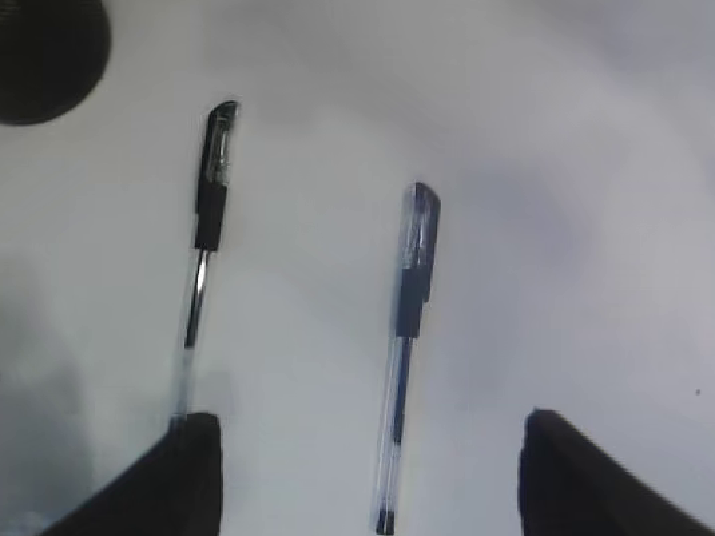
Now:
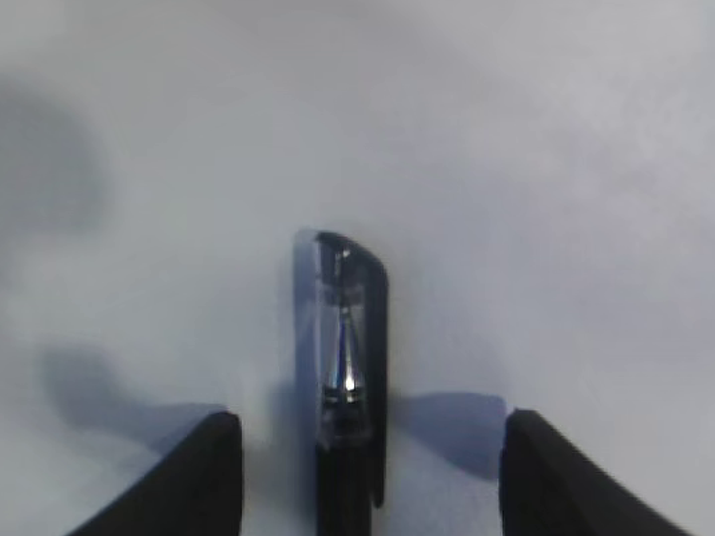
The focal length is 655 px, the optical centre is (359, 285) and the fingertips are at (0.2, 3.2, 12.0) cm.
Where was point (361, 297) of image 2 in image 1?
[428, 210]
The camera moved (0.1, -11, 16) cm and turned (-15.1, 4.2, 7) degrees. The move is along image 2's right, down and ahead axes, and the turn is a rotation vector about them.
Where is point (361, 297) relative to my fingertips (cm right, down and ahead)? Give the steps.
Same point in image 1: (428, 210)
Lens distortion: small
Without the rotation = (428, 210) rotated by (15.1, -4.2, -7) degrees = (361, 21)
Disparity in y = 21 - 297 = -276 px
Pixels from centre = 21 - 285 = -264 px
Depth = (focal length * move down - pixels from centre * move ahead) / disparity = (655 * (-11) - (-264) * 16) / (-276) = (-7205 - (-4224)) / (-276) = -2981 / (-276) = 10.8 cm
Right of the camera = (x - centre x) * depth / focal length = (361 - 359) * 10.8 / 655 = 0.0 cm
Down from the camera = (y - centre y) * depth / focal length = (297 - 285) * 10.8 / 655 = 0.2 cm
Offset = (right, down, depth) - fingertips = (0.0, 0.2, 10.8) - (0.2, 3.2, 12.0) = (-0.2, -3.0, -1.2) cm
Would closing now pinch that exact spot? no
